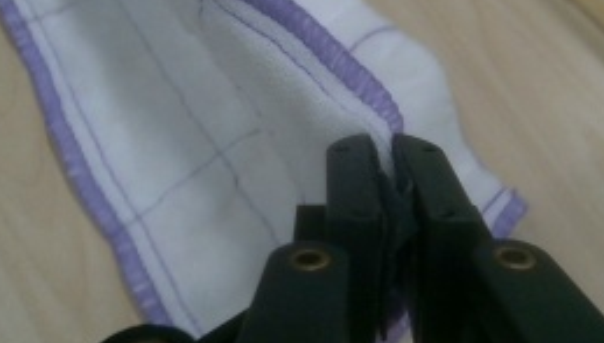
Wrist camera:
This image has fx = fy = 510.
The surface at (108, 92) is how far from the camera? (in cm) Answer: The estimated depth of the surface at (108, 92) from the camera is 18.5 cm.
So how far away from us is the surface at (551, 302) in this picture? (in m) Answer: In camera coordinates, the surface at (551, 302) has a depth of 0.060 m.
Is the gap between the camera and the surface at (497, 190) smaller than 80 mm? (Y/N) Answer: N
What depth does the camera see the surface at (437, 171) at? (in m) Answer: The estimated depth of the surface at (437, 171) from the camera is 0.090 m.
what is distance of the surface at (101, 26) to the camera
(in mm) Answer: In camera coordinates, the surface at (101, 26) has a depth of 196 mm.
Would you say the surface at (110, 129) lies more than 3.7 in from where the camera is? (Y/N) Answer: Y
